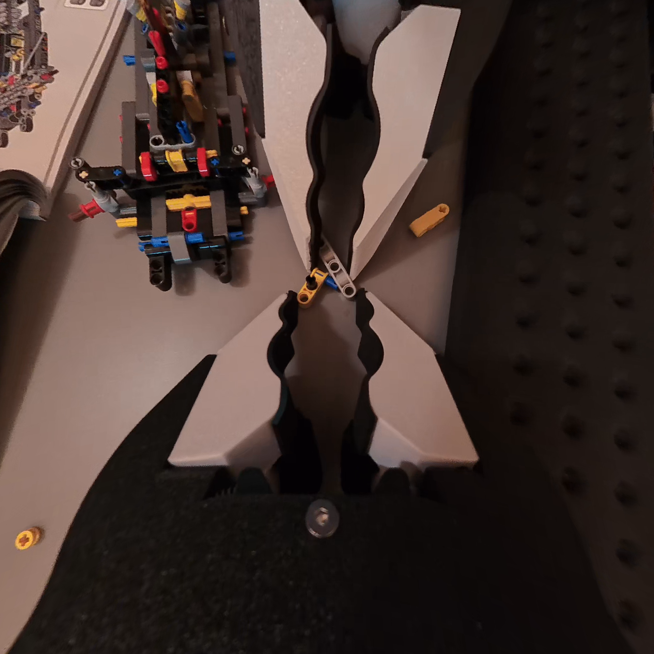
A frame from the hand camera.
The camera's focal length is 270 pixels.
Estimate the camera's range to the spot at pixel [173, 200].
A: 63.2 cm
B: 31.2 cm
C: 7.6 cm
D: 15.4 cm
D
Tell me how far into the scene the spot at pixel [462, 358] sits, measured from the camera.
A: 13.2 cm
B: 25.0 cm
A
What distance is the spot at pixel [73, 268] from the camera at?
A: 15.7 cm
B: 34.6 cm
A
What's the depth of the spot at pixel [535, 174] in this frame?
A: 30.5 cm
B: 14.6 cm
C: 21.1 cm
B
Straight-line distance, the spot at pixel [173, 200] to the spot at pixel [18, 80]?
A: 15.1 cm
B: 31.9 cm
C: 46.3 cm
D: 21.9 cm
A
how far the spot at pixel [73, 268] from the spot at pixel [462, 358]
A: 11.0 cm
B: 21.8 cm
B
